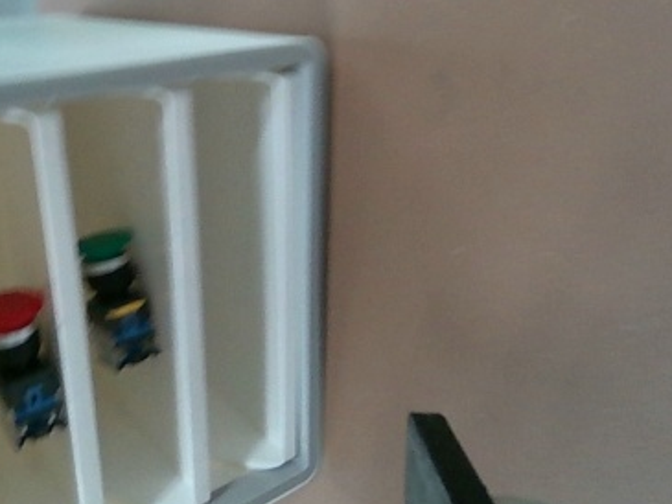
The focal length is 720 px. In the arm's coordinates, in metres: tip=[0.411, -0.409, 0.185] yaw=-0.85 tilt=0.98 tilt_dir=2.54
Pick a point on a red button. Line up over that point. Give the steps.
Red button: pixel (4, 311)
Spot straight below the gripper: (627, 257)
Offset right in the picture ≈ -0.227 m
Offset up in the picture ≈ -0.061 m
Picture right, in the arm's axes = (cos(yaw), sin(yaw)) = (cos(-0.85), sin(-0.85)) = (0.660, -0.751)
Picture up, in the arm's axes = (-sin(yaw), cos(yaw)) = (0.751, 0.660)
Move = offset right * picture right + offset up * picture up = -0.227 * (0.660, -0.751) + (-0.061) * (0.751, 0.660) = (-0.196, 0.130) m
New position = tip + move = (0.411, -0.409) + (-0.196, 0.130) = (0.215, -0.279) m
Distance to move = sqrt((-0.196)^2 + 0.130^2) = 0.235 m
Lined up already (within 0.02 m)? 0.235 >= 0.02, so no
